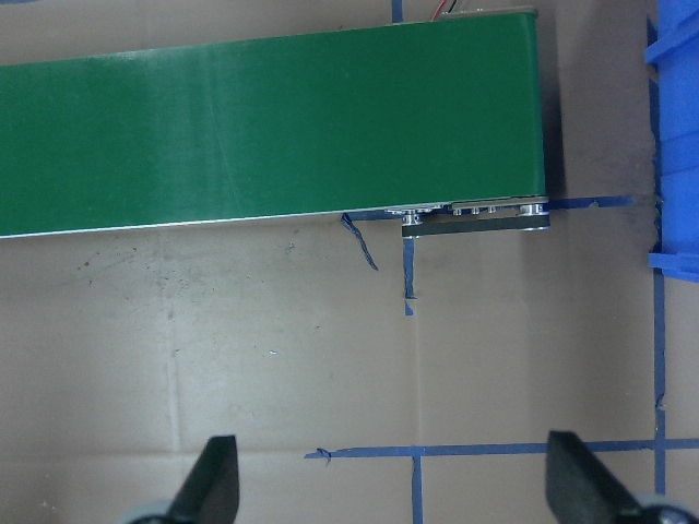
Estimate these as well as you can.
What depth does the camera see point (561, 314) at?
=> It's 49.5 cm away.
Check whether the distance from the camera to point (466, 186) exceeds 30 cm.
=> Yep.
Estimate depth: point (673, 200).
=> About 45.7 cm from the camera.
Tell me the distance between the camera and point (377, 465).
=> Somewhere near 51.6 cm.
Looking at this photo, what's the depth of point (247, 301)?
=> 51.5 cm from the camera.
